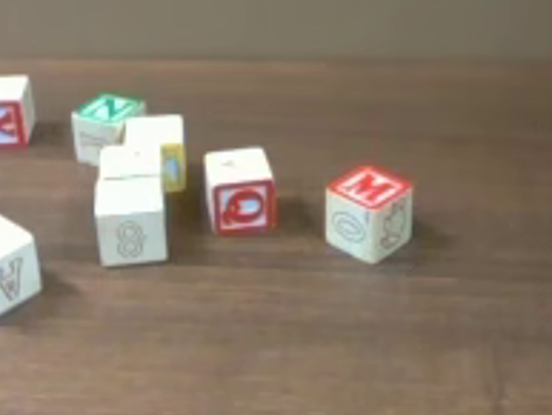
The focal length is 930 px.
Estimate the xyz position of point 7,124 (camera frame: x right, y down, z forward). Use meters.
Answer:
(-0.149, -0.047, 0.522)

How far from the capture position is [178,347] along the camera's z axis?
0.387 meters

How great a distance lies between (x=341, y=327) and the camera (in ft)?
1.290

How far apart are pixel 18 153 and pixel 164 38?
0.150m

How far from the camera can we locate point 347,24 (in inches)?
24.16

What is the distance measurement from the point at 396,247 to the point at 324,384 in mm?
92

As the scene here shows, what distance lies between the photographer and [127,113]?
501 millimetres

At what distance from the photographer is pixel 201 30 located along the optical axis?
2.042 feet

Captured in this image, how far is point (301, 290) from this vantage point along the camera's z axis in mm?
414

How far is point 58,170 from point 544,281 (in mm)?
259

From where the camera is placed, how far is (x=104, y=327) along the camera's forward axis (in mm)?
399

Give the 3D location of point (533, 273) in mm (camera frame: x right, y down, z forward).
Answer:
(116, 29, 419)

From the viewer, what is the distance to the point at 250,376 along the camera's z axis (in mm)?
371

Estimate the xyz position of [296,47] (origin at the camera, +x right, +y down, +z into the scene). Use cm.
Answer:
(1.4, -11.0, 62.6)

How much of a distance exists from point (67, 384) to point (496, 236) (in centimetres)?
20.7

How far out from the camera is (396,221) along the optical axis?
1.399ft

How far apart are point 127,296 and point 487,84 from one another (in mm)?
286
